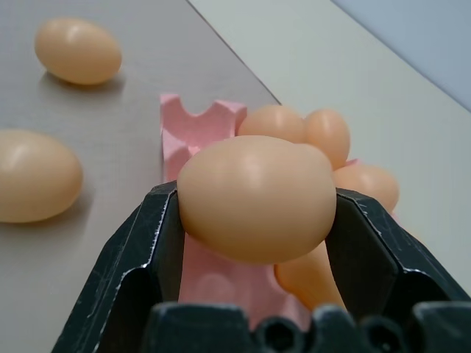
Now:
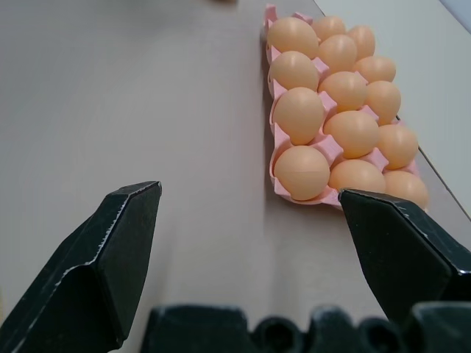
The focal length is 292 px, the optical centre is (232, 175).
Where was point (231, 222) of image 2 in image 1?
out of view
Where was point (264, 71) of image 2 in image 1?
hidden
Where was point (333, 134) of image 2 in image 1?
out of view
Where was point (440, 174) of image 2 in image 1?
out of view
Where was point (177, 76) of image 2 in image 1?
out of view
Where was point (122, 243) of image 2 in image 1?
on the gripper
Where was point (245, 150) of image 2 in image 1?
out of view
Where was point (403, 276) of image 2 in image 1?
on the gripper
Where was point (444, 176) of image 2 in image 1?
out of view
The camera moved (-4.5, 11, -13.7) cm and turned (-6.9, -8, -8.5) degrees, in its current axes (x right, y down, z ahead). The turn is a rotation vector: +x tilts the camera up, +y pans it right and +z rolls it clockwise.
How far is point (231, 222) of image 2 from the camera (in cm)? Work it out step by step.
In image 1: out of view, so can't triangulate
Depth ≈ 19.8 cm
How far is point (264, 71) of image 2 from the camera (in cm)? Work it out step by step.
In image 1: hidden, so can't triangulate
Depth ≈ 30.0 cm
